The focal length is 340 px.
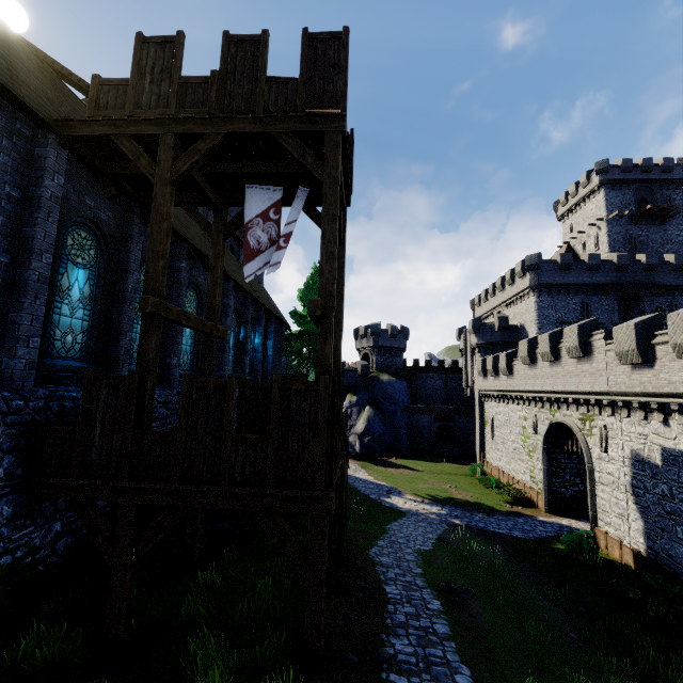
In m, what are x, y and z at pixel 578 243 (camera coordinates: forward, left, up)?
(50.31, -34.98, 14.39)

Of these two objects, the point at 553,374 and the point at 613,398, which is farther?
the point at 553,374

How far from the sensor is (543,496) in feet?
78.5

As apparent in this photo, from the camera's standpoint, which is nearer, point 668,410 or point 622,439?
point 668,410

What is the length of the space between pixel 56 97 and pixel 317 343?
32.1 ft

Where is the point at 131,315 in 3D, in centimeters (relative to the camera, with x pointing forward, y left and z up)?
(1072, 658, 82)

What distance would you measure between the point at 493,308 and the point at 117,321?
49207 millimetres

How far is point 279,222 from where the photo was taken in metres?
10.0

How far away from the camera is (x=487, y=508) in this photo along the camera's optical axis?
2428 cm

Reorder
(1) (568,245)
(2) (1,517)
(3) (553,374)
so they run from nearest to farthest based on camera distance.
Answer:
(2) (1,517) → (3) (553,374) → (1) (568,245)

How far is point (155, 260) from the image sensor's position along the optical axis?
24.4 ft

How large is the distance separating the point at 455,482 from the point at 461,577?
1992cm

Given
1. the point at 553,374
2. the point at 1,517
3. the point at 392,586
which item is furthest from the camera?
the point at 553,374

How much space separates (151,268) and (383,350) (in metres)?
44.2

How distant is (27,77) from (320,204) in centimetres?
749

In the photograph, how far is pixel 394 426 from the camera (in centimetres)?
4372

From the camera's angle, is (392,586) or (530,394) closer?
(392,586)

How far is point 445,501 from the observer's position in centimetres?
2562

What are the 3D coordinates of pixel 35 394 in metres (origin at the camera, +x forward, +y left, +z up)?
(7.71, 6.90, -1.19)

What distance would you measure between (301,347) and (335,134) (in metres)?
23.5

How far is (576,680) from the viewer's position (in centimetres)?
889

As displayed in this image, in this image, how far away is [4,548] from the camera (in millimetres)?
6387

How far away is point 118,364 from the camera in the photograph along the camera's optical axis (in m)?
10.2
